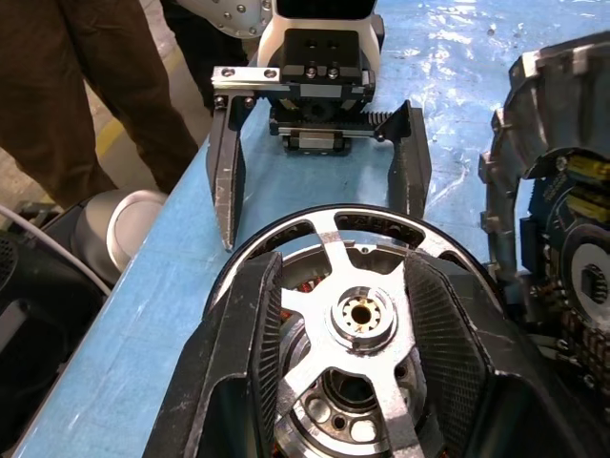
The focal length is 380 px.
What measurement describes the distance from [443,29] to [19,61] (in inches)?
29.18

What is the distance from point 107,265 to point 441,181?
293mm

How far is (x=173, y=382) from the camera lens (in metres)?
0.061

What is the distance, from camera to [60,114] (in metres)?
0.793

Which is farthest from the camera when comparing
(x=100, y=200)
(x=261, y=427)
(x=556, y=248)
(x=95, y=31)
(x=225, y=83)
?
(x=95, y=31)

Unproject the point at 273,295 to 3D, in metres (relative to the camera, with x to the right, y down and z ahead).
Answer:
(-0.006, 0.013, 0.076)

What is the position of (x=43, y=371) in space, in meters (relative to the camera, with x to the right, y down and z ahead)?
(-0.200, 0.111, 0.288)

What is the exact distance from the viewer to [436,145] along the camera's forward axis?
0.759 ft

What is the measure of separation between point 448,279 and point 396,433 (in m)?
0.034

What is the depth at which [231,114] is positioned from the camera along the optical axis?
179 millimetres

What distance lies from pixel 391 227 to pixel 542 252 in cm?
3.8

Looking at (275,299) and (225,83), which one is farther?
(225,83)

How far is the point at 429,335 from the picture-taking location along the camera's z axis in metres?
0.077

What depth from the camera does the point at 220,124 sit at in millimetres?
179

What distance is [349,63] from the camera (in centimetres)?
16.6

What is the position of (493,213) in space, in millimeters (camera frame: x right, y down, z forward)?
(51, -4, 99)

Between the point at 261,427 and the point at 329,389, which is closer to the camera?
the point at 261,427

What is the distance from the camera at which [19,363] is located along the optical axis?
26.8cm

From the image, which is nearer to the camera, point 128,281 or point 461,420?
point 461,420

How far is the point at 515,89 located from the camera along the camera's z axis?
0.262ft

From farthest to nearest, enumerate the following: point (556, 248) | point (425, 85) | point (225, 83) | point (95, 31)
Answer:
point (95, 31)
point (425, 85)
point (225, 83)
point (556, 248)

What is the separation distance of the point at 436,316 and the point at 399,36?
0.294 metres
